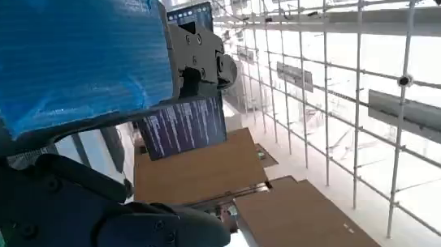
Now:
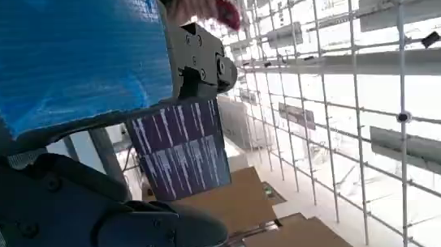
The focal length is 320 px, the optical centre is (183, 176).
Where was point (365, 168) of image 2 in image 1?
[360, 133]
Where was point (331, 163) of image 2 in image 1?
[326, 126]
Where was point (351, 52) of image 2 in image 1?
[357, 8]
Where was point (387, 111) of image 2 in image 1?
[389, 74]
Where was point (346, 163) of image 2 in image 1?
[341, 127]
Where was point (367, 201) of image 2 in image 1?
[358, 165]
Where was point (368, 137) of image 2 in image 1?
[366, 101]
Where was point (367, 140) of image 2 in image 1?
[364, 104]
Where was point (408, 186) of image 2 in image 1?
[401, 152]
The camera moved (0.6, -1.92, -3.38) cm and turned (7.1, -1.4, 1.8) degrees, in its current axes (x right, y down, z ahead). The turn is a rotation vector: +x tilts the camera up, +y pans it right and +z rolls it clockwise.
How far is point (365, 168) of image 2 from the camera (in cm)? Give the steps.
Same point in image 1: (360, 133)
Lens distortion: small
With the camera's turn undone = (360, 133) rotated by (-7.1, 1.4, -1.8) degrees = (368, 167)
Shift in x = 368 − 365 = 3 px, too small to triangulate
Depth ≈ 347.5 cm
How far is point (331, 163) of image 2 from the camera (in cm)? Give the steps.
Same point in image 1: (326, 126)
Lens distortion: small
With the camera's turn undone = (326, 126) rotated by (-7.1, 1.4, -1.8) degrees = (333, 161)
Shift in x = 333 − 331 = 2 px, too small to triangulate
Depth ≈ 397.2 cm
